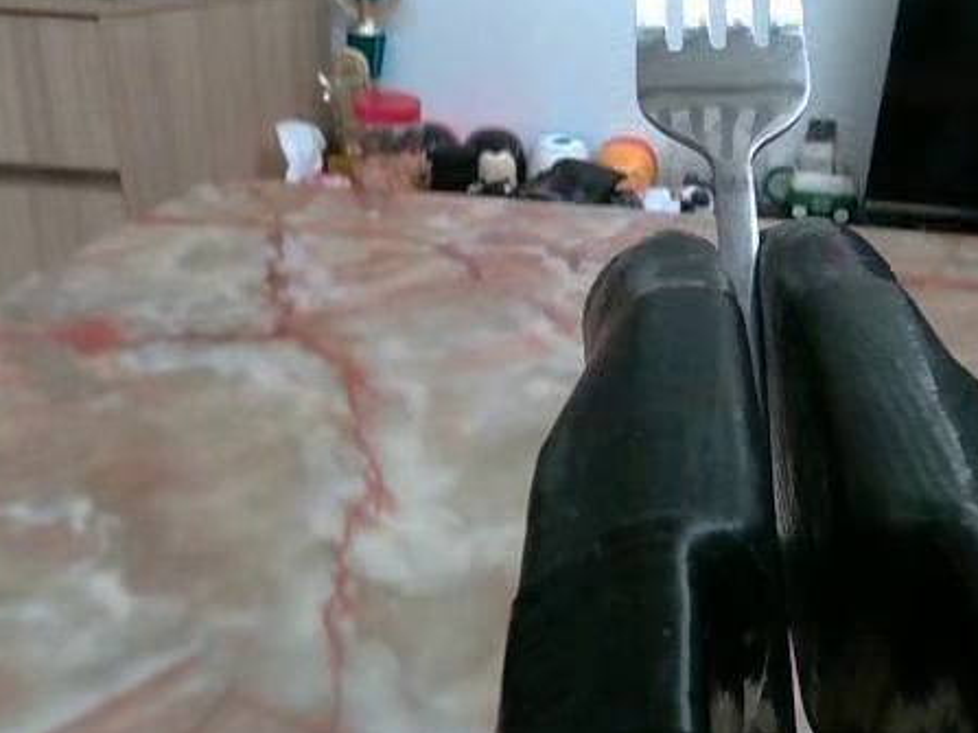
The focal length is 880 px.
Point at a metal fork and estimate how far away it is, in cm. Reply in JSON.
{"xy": [725, 97], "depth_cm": 11.7}
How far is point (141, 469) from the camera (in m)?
0.416
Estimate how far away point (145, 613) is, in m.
0.331
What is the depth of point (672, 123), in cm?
11.8
